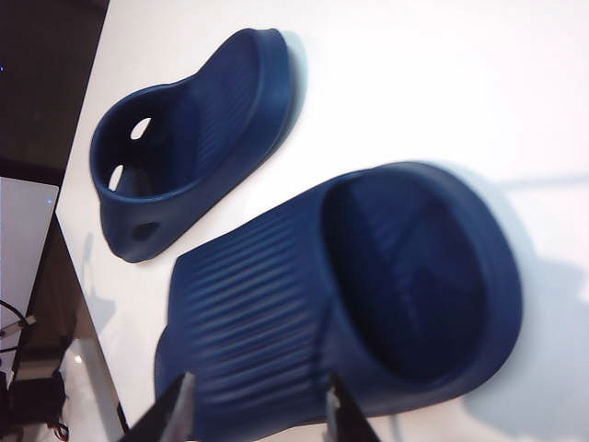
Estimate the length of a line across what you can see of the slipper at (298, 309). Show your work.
Real size ≈ 16.0 cm
Endpoints: (160, 340), (514, 261)
Size in pixels = sqrt((514 - 160)^2 + (340 - 261)^2) = 363 px
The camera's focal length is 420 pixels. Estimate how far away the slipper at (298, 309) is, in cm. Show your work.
Distance = focal length * real size / size in pixels = 420 * 16.0 / 363 = 18.5 cm
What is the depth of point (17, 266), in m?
1.127
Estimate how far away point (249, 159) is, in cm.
29.5
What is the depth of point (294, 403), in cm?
17.1
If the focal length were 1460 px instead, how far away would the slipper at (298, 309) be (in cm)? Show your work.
Distance = focal length * real size / size in pixels = 1460 * 16.0 / 363 = 64.4 cm
